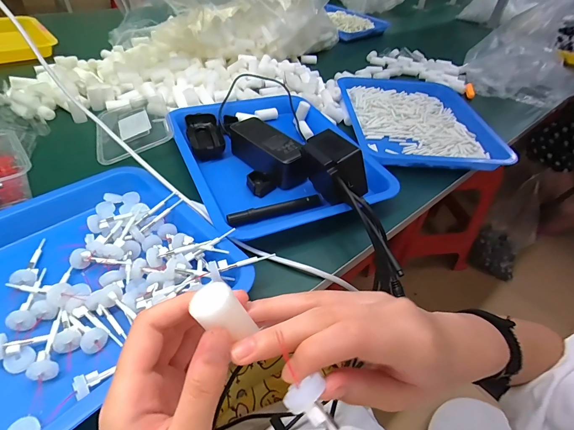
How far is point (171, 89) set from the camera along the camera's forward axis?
62.2 centimetres

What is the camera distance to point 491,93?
31.67 inches

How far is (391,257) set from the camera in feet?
1.097

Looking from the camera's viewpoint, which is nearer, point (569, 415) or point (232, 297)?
point (232, 297)

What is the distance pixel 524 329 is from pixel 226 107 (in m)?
0.529

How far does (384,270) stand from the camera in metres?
0.345

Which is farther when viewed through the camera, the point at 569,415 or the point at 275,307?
the point at 569,415

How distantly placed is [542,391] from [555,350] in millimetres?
40

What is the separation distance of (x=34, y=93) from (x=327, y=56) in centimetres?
75.2

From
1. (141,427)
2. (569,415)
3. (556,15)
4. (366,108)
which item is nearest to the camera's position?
(141,427)

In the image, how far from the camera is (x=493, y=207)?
1.464m

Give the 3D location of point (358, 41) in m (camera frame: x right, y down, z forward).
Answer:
(0.237, -0.578, 1.092)

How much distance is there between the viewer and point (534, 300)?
140.8 centimetres

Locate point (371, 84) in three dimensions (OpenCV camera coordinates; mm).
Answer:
(192, -298, 750)

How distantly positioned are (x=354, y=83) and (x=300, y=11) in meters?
0.220

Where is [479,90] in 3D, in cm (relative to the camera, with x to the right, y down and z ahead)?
(48.0, -30.9, 81.8)

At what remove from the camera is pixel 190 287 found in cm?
32.1

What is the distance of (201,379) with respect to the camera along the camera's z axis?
0.490 ft

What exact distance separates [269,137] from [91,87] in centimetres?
36.6

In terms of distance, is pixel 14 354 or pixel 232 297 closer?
pixel 232 297

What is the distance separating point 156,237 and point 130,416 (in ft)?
0.811

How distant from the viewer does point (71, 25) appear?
195.3cm

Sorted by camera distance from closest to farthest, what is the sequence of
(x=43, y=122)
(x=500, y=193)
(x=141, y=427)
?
(x=141, y=427) → (x=43, y=122) → (x=500, y=193)
